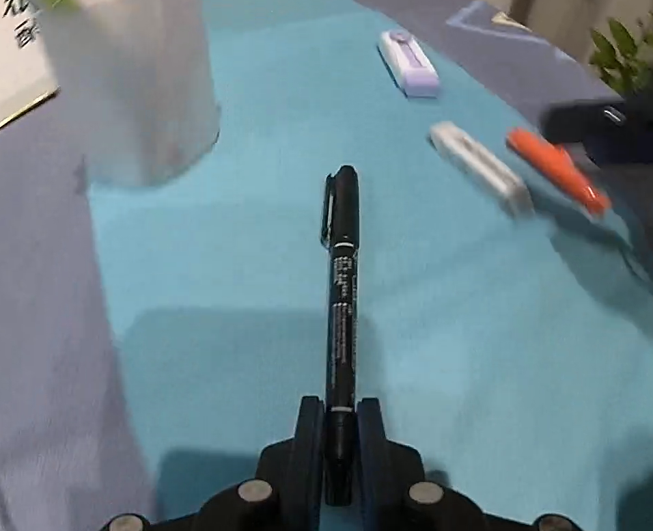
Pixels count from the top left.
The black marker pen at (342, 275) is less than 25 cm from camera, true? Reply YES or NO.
YES.
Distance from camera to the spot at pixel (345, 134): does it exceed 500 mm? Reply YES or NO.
NO.
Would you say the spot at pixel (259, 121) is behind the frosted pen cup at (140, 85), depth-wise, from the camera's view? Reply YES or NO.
YES.
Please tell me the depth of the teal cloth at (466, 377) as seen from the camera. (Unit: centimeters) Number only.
13.4
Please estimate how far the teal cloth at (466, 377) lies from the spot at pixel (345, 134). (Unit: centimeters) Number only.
13.8
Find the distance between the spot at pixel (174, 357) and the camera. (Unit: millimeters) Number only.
137
